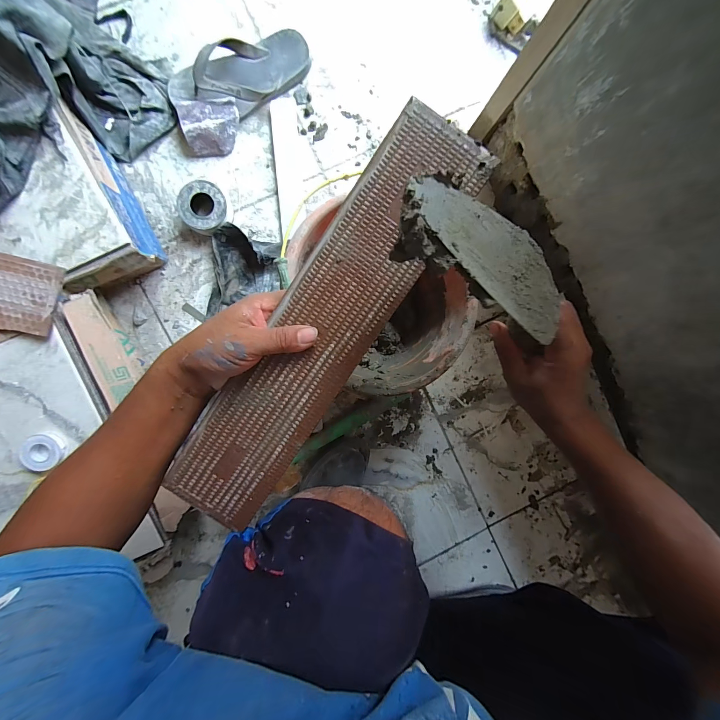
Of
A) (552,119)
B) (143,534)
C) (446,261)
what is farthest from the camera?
(143,534)

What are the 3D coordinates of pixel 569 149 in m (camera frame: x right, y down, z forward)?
(0.299, -0.300, 0.447)

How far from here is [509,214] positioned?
0.623m

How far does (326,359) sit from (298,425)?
0.065m

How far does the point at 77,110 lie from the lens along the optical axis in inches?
19.15

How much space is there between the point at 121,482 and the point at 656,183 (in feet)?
2.106

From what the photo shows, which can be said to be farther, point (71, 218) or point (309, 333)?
point (71, 218)

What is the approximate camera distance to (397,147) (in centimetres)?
25.2

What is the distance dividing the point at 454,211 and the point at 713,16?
33.4 centimetres

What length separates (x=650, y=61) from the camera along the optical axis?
0.326 m

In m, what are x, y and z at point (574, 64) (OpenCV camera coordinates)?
(0.271, -0.373, 0.396)

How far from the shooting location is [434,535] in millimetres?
666

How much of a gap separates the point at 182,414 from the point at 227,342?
0.301 feet

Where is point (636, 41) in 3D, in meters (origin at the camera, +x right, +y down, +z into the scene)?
(0.291, -0.336, 0.331)

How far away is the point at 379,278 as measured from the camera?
0.266m

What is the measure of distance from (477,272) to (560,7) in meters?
0.458

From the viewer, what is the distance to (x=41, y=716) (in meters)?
0.157

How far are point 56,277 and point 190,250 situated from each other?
0.212 meters

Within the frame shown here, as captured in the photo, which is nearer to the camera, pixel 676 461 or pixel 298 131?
pixel 676 461

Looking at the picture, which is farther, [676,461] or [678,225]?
[676,461]

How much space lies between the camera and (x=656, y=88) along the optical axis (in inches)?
12.95

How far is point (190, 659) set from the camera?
0.210 m

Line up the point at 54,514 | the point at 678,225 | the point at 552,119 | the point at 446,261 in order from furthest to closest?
the point at 552,119 → the point at 678,225 → the point at 54,514 → the point at 446,261
